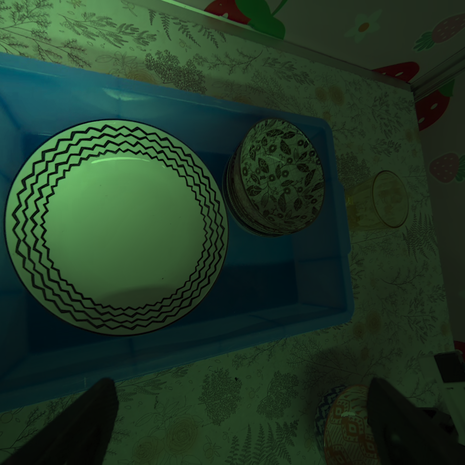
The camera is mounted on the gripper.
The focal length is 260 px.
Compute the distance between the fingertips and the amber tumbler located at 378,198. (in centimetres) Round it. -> about 37 centimeters
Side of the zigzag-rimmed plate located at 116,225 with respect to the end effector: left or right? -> left
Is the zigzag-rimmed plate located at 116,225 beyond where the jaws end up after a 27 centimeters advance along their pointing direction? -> no
